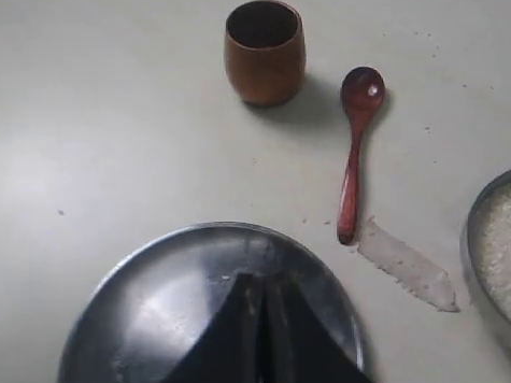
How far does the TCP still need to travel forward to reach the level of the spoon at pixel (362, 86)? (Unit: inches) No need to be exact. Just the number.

16

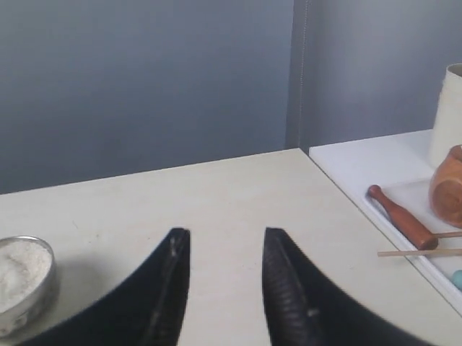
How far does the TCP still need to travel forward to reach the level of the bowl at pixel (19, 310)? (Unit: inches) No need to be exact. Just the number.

9

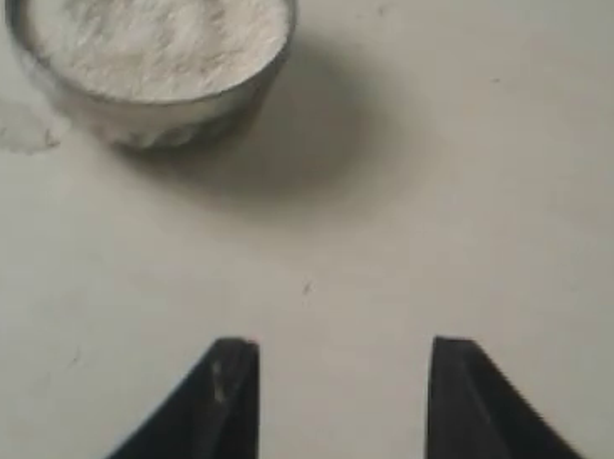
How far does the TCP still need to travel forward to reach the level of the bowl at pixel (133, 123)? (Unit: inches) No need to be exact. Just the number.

10

